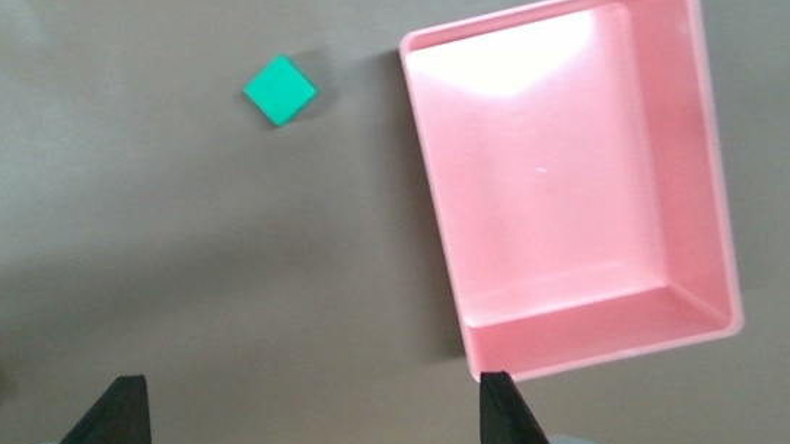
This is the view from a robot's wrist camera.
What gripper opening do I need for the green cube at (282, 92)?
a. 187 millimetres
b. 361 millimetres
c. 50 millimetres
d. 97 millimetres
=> c
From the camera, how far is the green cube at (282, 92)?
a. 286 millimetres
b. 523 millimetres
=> b
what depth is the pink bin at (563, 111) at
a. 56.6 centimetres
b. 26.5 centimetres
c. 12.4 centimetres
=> a
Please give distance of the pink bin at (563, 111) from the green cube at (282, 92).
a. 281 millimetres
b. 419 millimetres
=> a
